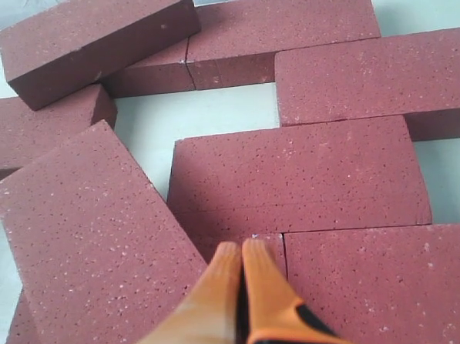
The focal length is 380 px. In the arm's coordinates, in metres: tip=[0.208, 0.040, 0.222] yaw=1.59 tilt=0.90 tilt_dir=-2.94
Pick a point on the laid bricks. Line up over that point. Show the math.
Laid bricks: at (301, 181)
Spot straight below the gripper: (294, 338)
Error right in the picture ≈ 0.014 m
Error up in the picture ≈ 0.135 m
Picture right, in the arm's axes = (cos(yaw), sin(yaw)) = (cos(1.59), sin(1.59)) = (-0.019, 1.000)
Picture up, in the arm's axes = (-sin(yaw), cos(yaw)) = (-1.000, -0.019)
Move = error right · picture right + error up · picture up = 0.014 · (-0.019, 1.000) + 0.135 · (-1.000, -0.019) = (-0.135, 0.011) m
Target = tip + move = (0.208, 0.040) + (-0.135, 0.011) = (0.073, 0.051) m
Distance to move = √((-0.135)² + 0.011²) = 0.135 m
Lined up already (within 0.02 m)? 0.135 ≥ 0.02, so no
